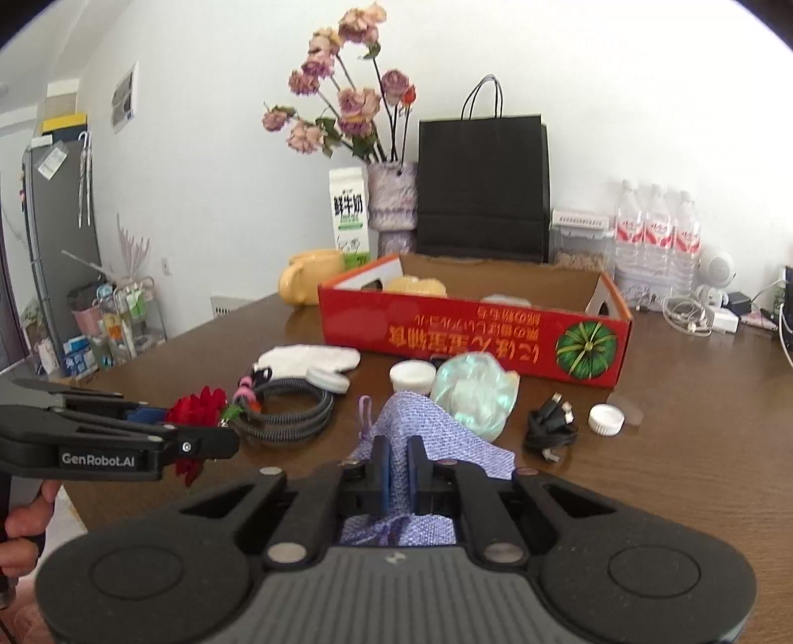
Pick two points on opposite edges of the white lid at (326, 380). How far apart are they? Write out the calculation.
Real span ≈ 3.9 cm
Opposite edges: (306, 375), (349, 386)
Apparent span = √((349 - 306)² + (386 - 375)²) = 44 px
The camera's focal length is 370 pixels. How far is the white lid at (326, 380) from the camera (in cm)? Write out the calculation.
Depth = focal length × real span / apparent span = 370 × 3.9 / 44 = 32.8 cm
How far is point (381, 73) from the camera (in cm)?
69.4
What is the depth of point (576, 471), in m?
0.227
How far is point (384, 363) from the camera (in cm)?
38.8
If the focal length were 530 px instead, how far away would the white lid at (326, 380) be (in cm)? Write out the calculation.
Depth = focal length × real span / apparent span = 530 × 3.9 / 44 = 47.0 cm
